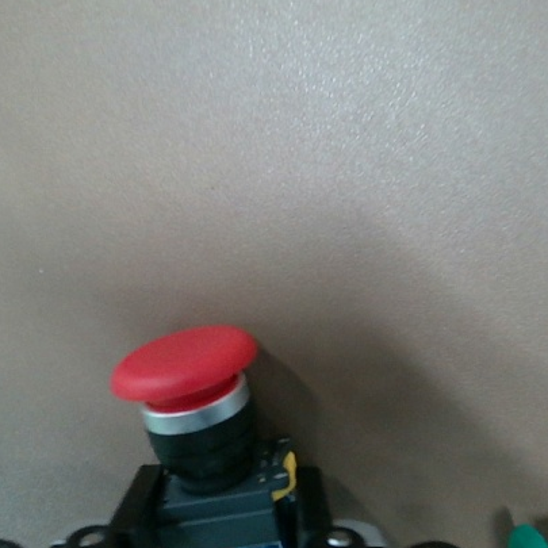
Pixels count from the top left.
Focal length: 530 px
What's the camera's distance to the red button? Round it. Answer: Roughly 0.13 m.
From the image, estimate how long the red button really is. Round it. Answer: Best guess, 0.04 m.
